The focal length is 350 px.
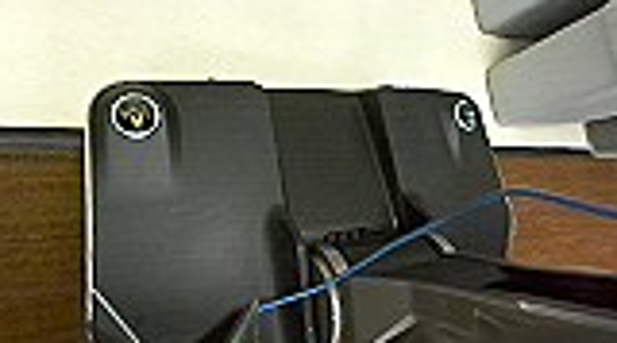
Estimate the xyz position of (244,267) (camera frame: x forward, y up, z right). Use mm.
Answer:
(424, -116, -77)

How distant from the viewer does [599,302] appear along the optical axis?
9.28 inches

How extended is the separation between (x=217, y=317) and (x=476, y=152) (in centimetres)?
50.7

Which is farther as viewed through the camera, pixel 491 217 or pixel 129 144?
pixel 491 217

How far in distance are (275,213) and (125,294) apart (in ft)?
0.62

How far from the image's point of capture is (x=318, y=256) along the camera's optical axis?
1.313ft

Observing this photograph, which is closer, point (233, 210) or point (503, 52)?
point (233, 210)

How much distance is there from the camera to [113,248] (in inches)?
15.41

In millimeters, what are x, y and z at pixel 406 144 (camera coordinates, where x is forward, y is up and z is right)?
(571, 44, 160)

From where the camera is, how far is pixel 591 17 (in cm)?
81.4

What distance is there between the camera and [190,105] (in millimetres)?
457

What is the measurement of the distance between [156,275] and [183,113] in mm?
201

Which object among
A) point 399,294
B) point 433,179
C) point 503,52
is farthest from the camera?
point 503,52

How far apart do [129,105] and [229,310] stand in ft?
0.88

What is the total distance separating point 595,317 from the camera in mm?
187

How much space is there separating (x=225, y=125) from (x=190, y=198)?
0.354ft

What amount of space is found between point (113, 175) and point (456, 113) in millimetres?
547

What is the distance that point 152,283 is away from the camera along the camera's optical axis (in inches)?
15.57

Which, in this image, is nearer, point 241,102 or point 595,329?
point 595,329

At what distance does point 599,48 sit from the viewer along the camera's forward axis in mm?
807

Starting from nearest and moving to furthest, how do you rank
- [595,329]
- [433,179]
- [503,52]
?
[595,329] < [433,179] < [503,52]

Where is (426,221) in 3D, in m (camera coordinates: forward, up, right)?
(0.541, -0.077, 0.182)

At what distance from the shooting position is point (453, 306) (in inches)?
10.54
